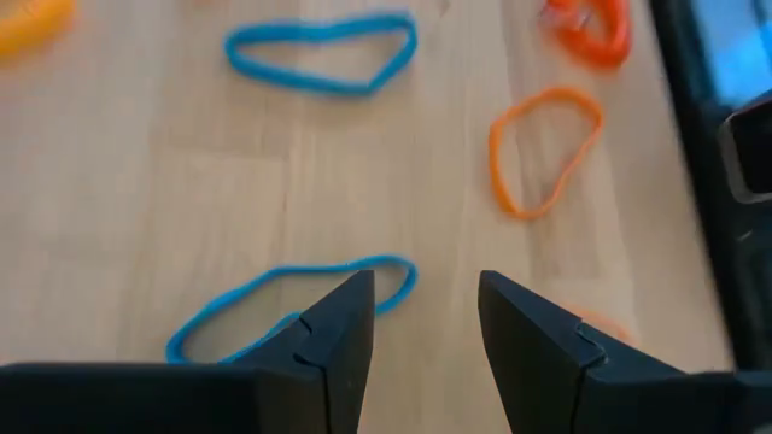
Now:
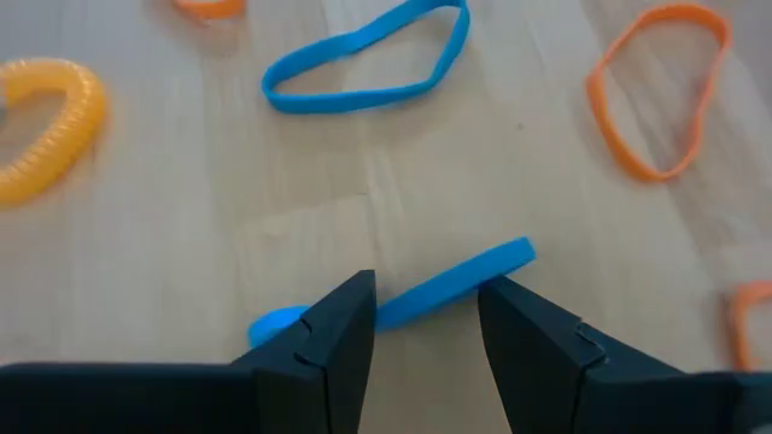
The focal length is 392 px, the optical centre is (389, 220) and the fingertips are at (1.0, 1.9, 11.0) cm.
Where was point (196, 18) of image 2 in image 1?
out of view
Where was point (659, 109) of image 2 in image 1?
[538, 164]
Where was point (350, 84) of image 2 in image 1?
[302, 66]
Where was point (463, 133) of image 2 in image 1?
[382, 136]
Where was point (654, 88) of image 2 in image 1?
[539, 148]
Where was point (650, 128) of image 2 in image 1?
[527, 176]
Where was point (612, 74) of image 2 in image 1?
[512, 128]
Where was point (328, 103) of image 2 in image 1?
[279, 75]
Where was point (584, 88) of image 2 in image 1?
[487, 133]
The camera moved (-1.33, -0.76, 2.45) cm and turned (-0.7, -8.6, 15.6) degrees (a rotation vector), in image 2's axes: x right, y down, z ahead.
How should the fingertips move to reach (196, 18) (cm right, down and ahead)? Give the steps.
Same point in image 1: out of view, so can't triangulate
Depth by eye ≈ 14.2 cm
Right of the camera = (x - centre x) · depth / focal length = (196 - 389) · 14.2 / 392 = -7.0 cm
Down from the camera = (y - centre y) · depth / focal length = (18 - 220) · 14.2 / 392 = -7.3 cm
From the fingertips = (right, down, depth) - fingertips = (-7.0, -7.3, 14.2) - (1.0, 1.9, 11.0) = (-8.0, -9.2, 3.2) cm
If I closed now, would that point be between the fingertips? no
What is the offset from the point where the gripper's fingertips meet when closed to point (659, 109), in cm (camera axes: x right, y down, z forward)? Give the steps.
Same point in image 1: (538, 164)
Lens distortion: small
Without the rotation = (538, 164) rotated by (0.7, 8.6, -15.6) degrees = (586, 106)
Parallax in x = 586 - 659 = -73 px
Pixels from centre = 586 - 389 = 197 px
Depth = (focal length · move right - pixels from centre · move ahead) / parallax = (392 · (-1.33) - 197 · 2.45) / (-73) = (-521.36 - 482.65) / (-73) = -1004.01 / (-73) = 13.8 cm
Right of the camera ≈ 9.7 cm
Down from the camera ≈ -4.0 cm
From the fingertips = (right, down, depth) - fingertips = (9.7, -4.0, 13.8) - (1.0, 1.9, 11.0) = (8.7, -5.9, 2.8) cm
If I closed now, would that point be between the fingertips? no
